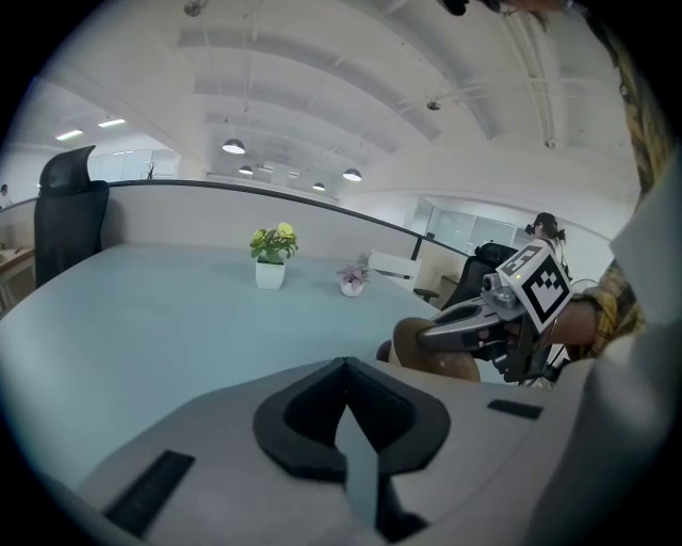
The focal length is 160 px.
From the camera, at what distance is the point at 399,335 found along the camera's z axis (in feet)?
0.608

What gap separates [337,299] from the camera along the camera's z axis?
41.7 cm

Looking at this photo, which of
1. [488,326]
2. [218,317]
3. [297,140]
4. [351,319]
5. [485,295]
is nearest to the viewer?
[488,326]

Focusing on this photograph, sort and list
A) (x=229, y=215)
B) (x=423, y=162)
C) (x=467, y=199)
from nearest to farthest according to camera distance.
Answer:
(x=229, y=215) < (x=467, y=199) < (x=423, y=162)

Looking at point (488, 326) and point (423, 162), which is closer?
point (488, 326)

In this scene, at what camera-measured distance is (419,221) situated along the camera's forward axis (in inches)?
173.50

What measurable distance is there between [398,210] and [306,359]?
4.696 m

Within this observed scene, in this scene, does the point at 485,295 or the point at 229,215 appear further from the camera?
the point at 229,215

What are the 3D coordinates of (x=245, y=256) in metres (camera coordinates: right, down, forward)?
(-0.359, -0.070, 0.539)

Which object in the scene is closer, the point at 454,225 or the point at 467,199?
the point at 467,199

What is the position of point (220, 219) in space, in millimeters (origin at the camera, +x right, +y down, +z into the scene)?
(-485, -223, 526)

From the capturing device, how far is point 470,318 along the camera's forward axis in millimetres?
165

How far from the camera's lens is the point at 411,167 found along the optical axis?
3.513 metres

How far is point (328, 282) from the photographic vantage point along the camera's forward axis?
515 millimetres

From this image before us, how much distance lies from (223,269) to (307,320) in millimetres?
309

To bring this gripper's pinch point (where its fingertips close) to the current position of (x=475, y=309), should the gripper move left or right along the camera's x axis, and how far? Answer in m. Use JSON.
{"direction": "right", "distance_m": 0.174}

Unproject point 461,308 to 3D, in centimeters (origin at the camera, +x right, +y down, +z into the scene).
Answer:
(17.3, 4.9, 20.1)

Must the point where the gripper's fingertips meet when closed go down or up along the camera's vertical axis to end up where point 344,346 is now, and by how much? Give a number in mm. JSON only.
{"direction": "down", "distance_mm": 66}

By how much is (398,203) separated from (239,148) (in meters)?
4.143

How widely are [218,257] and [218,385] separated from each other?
1.548 feet

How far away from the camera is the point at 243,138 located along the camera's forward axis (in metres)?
3.484

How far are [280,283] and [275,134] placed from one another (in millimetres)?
5355

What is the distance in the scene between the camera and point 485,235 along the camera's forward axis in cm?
325.4

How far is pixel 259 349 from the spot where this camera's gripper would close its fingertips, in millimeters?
166

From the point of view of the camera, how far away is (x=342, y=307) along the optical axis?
1.251 ft

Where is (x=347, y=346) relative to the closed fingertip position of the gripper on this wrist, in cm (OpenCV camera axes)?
(0.0, 6.6, 15.0)

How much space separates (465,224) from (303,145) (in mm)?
5153
